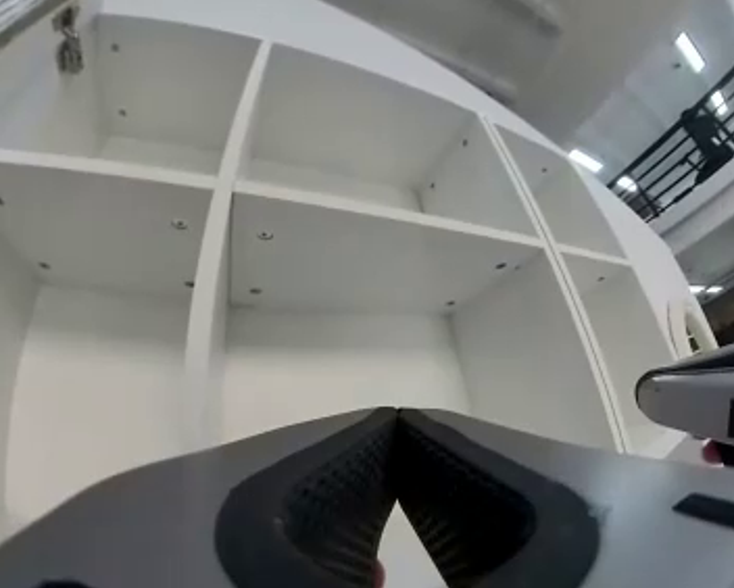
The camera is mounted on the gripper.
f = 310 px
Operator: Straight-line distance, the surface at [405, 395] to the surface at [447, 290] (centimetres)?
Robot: around 17.5 centimetres
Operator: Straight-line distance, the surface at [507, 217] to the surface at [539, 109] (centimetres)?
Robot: around 529.8 centimetres
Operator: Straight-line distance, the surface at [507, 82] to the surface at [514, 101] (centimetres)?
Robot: around 42.5 centimetres
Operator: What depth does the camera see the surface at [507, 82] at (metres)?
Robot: around 3.976 metres
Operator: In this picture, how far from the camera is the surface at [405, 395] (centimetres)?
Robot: around 48.2 centimetres
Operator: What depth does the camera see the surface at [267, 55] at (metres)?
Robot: around 0.350 metres
